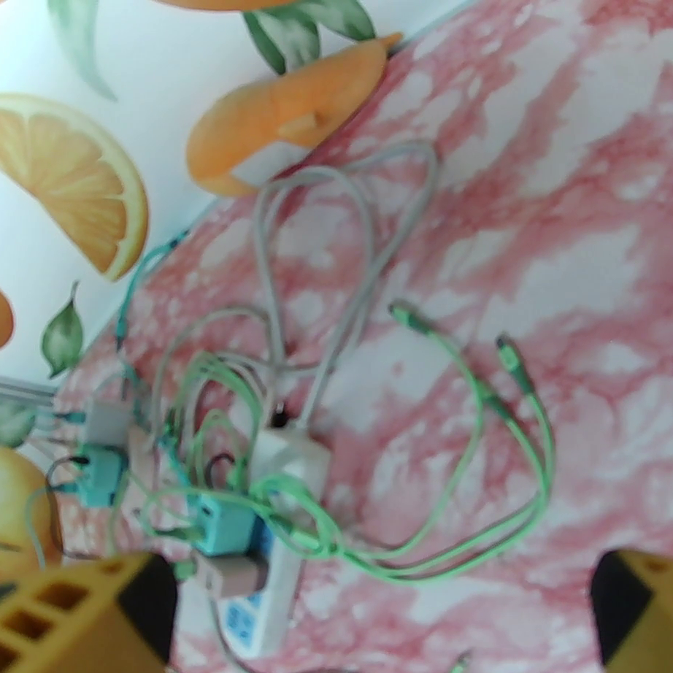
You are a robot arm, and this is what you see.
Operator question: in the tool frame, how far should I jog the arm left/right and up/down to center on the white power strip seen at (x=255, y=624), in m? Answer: left by 0.097 m, down by 0.236 m
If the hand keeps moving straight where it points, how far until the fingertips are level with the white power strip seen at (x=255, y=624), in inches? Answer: 5.0 in
